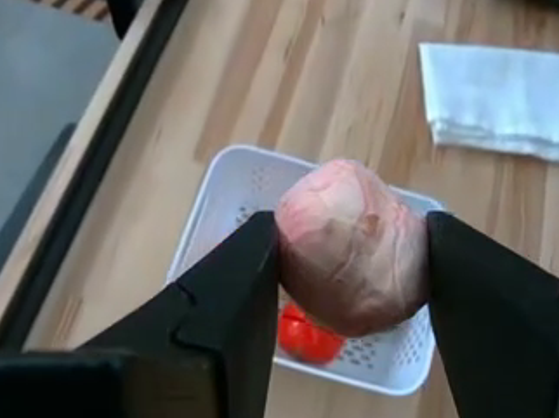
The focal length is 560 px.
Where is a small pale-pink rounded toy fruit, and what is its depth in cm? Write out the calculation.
Location: (353, 248)
Opposite edges: (289, 190), (412, 313)
Apparent span = √((412 − 289)² + (313 − 190)²) = 174 px
Actual span ≈ 3.1 cm
Distance from the camera = focal length × actual span ÷ apparent span = 560 × 3.1 ÷ 174 = 10.0 cm
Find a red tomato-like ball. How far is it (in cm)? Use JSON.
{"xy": [311, 344], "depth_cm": 41.9}
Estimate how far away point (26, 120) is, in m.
1.491
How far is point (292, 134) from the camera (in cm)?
55.3
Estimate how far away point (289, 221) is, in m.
0.099
